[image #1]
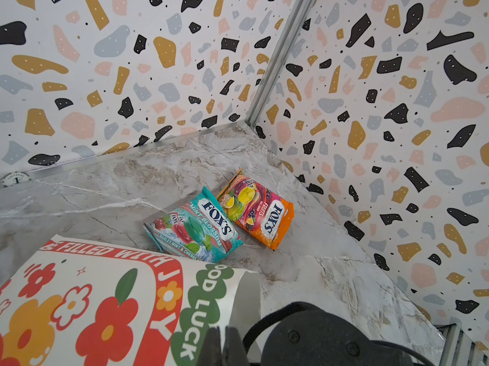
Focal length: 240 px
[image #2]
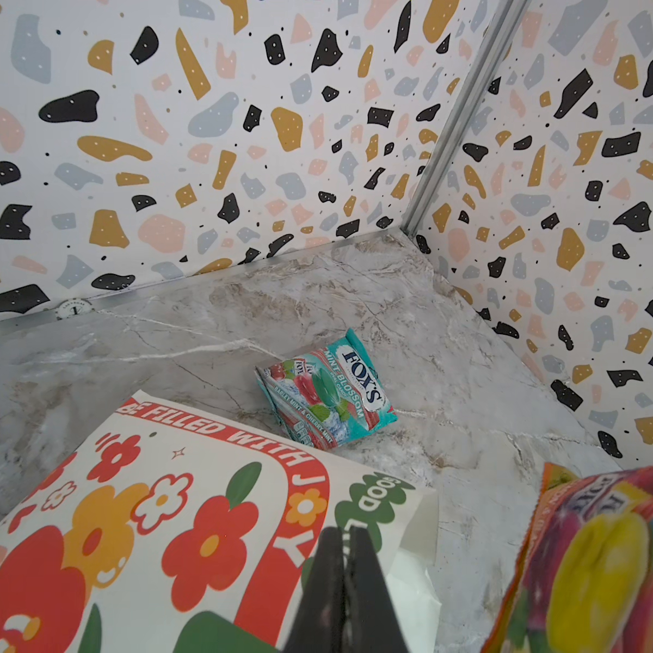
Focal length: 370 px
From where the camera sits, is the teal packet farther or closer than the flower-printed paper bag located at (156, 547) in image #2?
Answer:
farther
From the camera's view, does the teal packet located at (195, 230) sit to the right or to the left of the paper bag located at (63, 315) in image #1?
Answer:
right
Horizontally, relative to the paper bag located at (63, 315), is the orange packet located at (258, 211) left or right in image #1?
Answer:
right
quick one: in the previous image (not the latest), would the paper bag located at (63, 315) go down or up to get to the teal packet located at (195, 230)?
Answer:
up
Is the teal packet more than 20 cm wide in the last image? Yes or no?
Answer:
No.
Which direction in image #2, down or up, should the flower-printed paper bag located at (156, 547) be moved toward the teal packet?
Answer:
up
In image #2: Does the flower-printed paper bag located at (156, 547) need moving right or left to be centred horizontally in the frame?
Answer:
right
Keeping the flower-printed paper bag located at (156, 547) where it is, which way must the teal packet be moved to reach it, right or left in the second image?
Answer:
left
